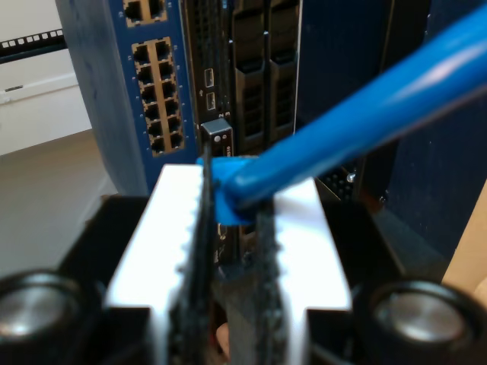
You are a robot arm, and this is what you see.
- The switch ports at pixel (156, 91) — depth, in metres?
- Approx. 0.34 metres
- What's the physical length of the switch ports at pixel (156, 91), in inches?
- Approx. 3 inches
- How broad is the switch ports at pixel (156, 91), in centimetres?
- Approx. 3 centimetres
